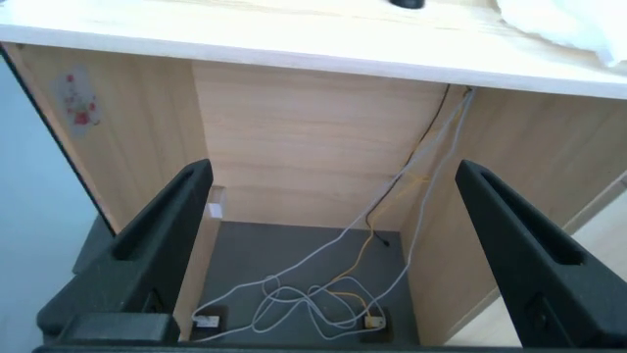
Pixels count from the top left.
The front-to-back separation from the counter located at (x=293, y=54) back to the spot at (x=206, y=230) is 0.87 m.
Of the two, the spot at (x=471, y=264) and the spot at (x=291, y=226), the one nearest the camera is the spot at (x=471, y=264).
In camera coordinates, the spot at (x=467, y=26) has a depth of 0.42 m.
Comparing how far the spot at (x=206, y=33) and the spot at (x=506, y=220) are from the camera, the nearer is the spot at (x=506, y=220).
